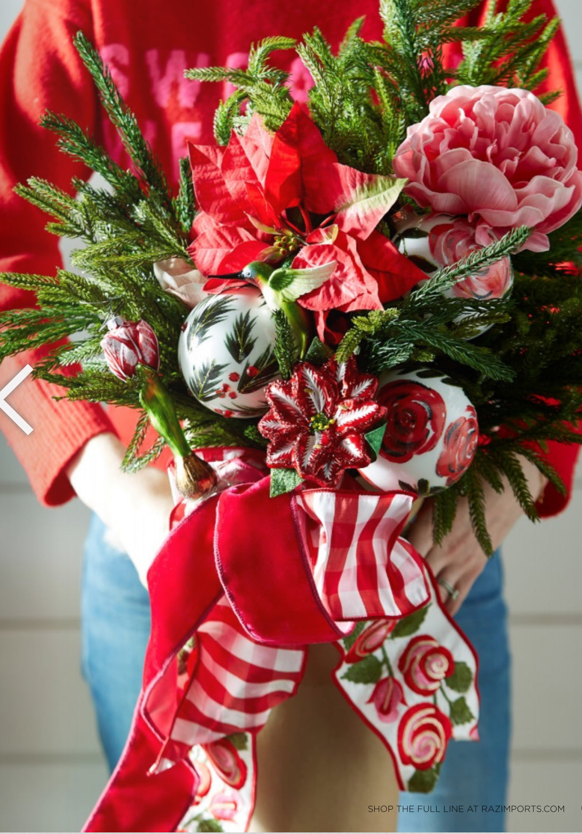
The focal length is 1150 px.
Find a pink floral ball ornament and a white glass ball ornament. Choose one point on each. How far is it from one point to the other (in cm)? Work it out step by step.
Pink floral ball ornament: at (423, 433), depth ≈ 86.7 cm
White glass ball ornament: at (229, 353), depth ≈ 84.4 cm
Offset in the image plane ≈ 15.6 cm
Depth offset = 86.7 - 84.4 = 2.3 cm
Distance = √(offset in the image plane² + depth offset²) = √(15.6² + 2.3²) = 15.8 cm
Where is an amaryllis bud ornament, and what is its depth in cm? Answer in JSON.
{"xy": [156, 399], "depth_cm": 85.7}
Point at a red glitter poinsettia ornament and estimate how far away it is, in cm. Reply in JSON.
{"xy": [320, 420], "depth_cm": 84.0}
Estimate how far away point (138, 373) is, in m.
0.852
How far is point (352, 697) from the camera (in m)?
1.032
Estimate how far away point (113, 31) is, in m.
1.295
